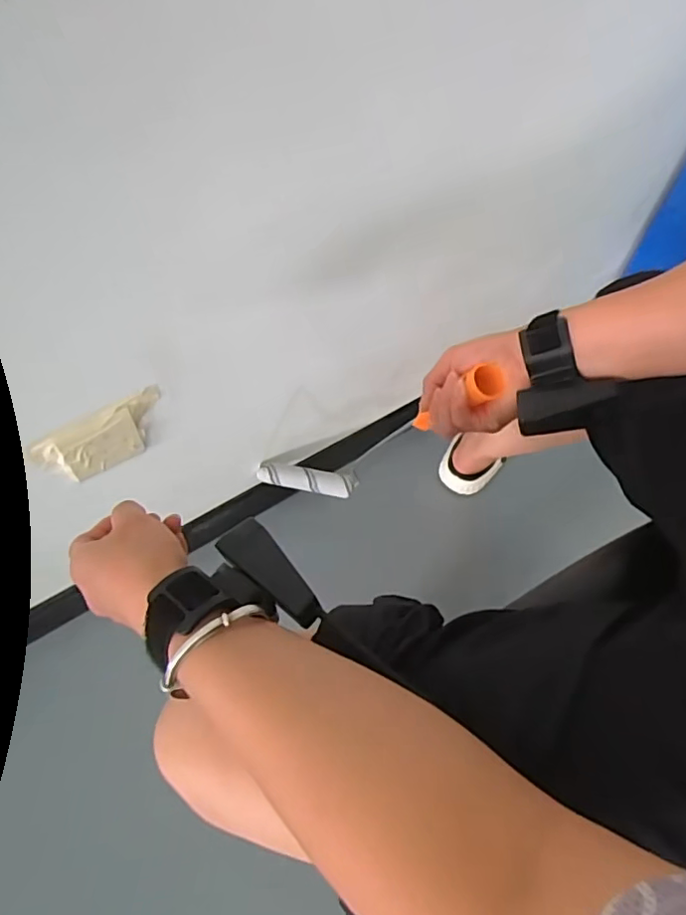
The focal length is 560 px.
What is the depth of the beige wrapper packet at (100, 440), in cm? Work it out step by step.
Edge pixels: (25, 459), (160, 395)
Actual span ≈ 17.2 cm
Apparent span = sqrt((160 - 25)^2 + (459 - 395)^2) = 149 px
Depth = focal length * actual span / apparent span = 560 * 17.2 / 149 = 64.6 cm
